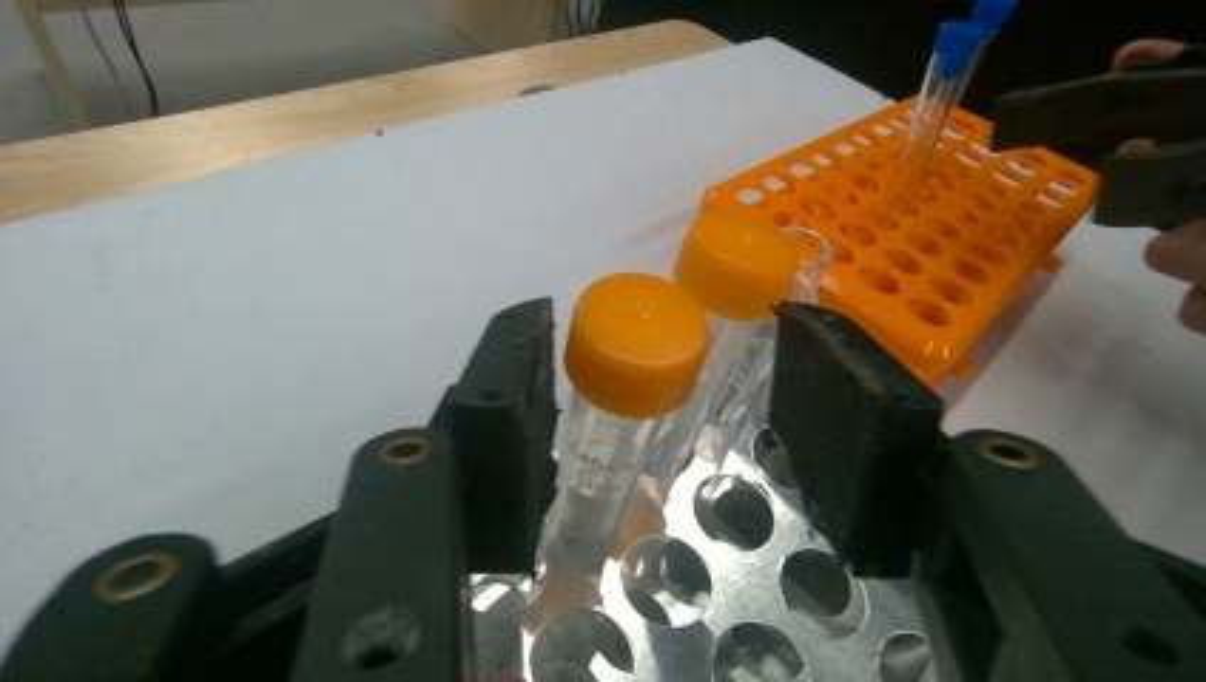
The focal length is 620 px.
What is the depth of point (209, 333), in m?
0.237
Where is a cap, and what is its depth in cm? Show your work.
Position in the image: (638, 342)
Opposite edges: (570, 329), (702, 362)
Apparent span = √((702 − 570)² + (362 − 329)²) = 136 px
Real span ≈ 1.9 cm
Distance from the camera = focal length × real span ÷ apparent span = 620 × 1.9 ÷ 136 = 8.7 cm
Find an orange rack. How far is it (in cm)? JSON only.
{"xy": [940, 242], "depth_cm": 27.9}
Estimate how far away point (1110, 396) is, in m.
0.300
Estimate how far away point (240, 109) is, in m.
0.386
